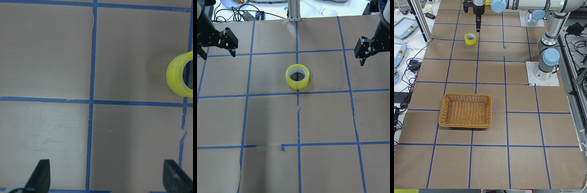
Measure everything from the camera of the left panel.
Which way and how far, horizontally and vertically, to line the fingers up with the tape near (174, 74), in centimeters? Just the number. Count right and down as positive. Answer: 17.8, -8.0
distance camera the tape near (174, 74)
Measure in centimeters. Just the number. Answer: 43.3
